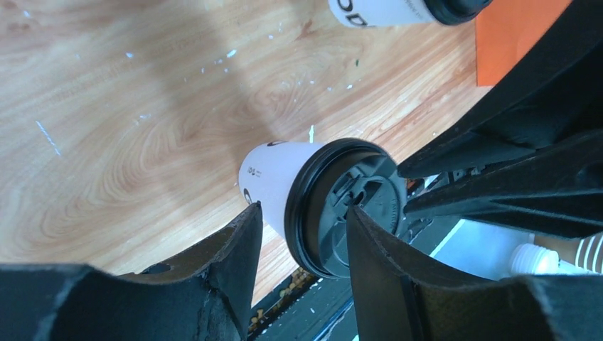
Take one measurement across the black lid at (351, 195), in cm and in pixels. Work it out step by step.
True size ≈ 8.0 cm
Edge pixels: (291, 252), (391, 158)
Size in the image = √((391 - 291)² + (252 - 158)²) = 137 px
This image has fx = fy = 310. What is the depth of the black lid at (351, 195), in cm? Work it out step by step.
Distance from the camera = focal length · true size / size in the image = 310 · 8.0 / 137 = 18.1 cm
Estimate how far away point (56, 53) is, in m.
0.18
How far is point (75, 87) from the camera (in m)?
0.19
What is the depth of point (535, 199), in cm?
12.8
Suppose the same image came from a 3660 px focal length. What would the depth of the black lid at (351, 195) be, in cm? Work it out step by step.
Distance from the camera = focal length · true size / size in the image = 3660 · 8.0 / 137 = 213.7 cm
